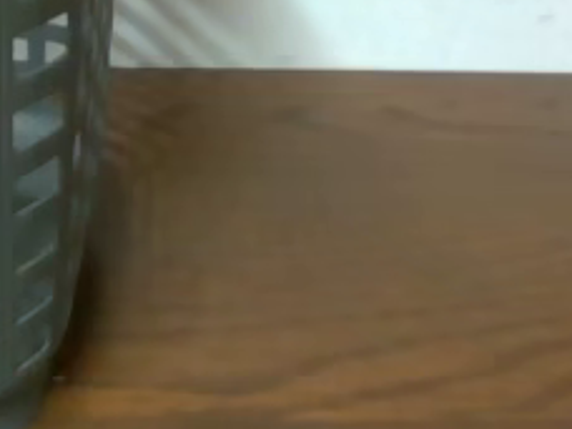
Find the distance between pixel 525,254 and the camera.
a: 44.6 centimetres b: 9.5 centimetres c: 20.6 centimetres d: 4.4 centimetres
a: 44.6 centimetres
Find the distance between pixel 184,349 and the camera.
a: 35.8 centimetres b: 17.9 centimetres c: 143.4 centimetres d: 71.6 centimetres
a: 35.8 centimetres
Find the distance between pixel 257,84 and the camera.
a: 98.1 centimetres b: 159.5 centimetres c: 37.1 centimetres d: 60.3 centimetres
d: 60.3 centimetres
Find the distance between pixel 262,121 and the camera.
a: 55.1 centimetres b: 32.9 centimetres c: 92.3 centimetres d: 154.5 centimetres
a: 55.1 centimetres
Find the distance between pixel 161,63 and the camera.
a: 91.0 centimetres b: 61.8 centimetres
b: 61.8 centimetres
